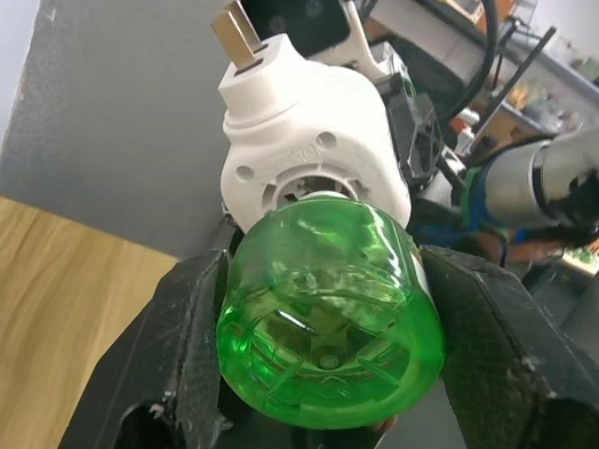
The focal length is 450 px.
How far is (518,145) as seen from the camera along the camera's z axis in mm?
357

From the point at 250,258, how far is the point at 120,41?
0.67 meters

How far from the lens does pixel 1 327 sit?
383 mm

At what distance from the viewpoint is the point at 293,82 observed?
11.9cm

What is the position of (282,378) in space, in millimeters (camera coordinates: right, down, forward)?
(-3, 32, 94)

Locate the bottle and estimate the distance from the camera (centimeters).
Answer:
[328,318], 8.6 centimeters

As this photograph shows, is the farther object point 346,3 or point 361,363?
point 346,3

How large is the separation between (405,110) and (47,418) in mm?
345

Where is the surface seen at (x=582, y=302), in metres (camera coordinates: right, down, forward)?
(0.176, 0.048, 0.282)

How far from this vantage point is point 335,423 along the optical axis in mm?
95

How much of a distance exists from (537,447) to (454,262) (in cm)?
3.3

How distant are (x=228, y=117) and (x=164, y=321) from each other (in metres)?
0.07

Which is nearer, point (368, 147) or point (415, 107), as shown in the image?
point (368, 147)

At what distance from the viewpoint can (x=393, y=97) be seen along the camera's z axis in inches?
6.93

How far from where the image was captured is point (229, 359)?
91 millimetres

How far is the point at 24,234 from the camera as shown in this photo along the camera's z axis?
479 millimetres

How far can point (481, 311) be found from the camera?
72 millimetres

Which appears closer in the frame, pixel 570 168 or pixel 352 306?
pixel 352 306
